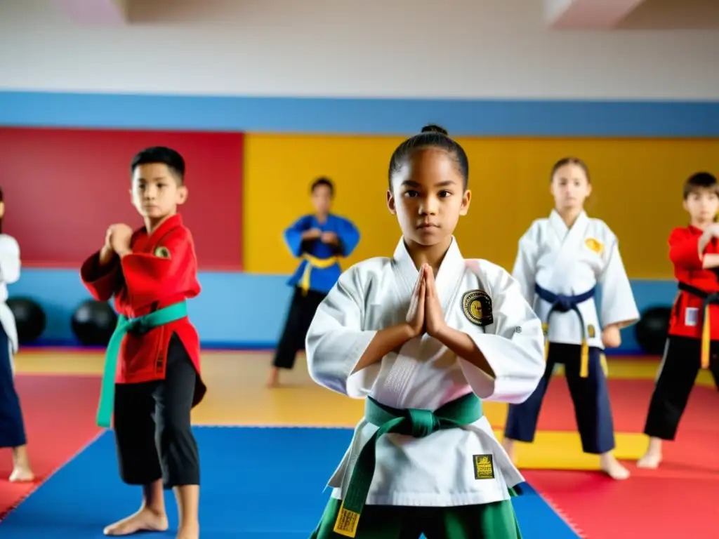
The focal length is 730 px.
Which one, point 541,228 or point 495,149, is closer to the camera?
point 541,228

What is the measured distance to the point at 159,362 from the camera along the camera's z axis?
2.56m

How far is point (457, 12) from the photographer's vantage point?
302 inches

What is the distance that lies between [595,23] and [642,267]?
262 centimetres

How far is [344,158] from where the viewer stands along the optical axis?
25.8 ft

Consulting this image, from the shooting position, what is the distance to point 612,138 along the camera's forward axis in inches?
308

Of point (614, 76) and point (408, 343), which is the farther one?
point (614, 76)

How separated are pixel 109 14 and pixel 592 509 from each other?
21.4 ft

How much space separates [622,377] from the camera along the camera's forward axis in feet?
21.3

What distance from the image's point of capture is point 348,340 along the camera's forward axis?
1.56 m

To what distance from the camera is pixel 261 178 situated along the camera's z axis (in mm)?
7852

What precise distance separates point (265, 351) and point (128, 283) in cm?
516

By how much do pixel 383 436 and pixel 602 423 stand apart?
7.41 feet

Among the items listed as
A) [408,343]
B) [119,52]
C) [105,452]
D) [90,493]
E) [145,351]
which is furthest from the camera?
[119,52]

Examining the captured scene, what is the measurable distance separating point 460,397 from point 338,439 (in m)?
2.61

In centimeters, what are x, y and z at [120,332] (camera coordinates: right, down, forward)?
(-86, 23, 262)

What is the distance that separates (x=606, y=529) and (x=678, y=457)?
131 centimetres

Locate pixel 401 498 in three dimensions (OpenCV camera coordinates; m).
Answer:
(0.09, 0.50, 1.58)

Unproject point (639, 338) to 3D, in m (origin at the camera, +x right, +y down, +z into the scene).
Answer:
(2.93, 0.72, 7.61)

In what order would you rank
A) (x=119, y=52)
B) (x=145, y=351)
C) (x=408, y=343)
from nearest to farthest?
1. (x=408, y=343)
2. (x=145, y=351)
3. (x=119, y=52)

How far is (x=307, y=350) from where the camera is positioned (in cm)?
165

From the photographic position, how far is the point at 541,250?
12.1 ft

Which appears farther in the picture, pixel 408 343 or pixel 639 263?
pixel 639 263
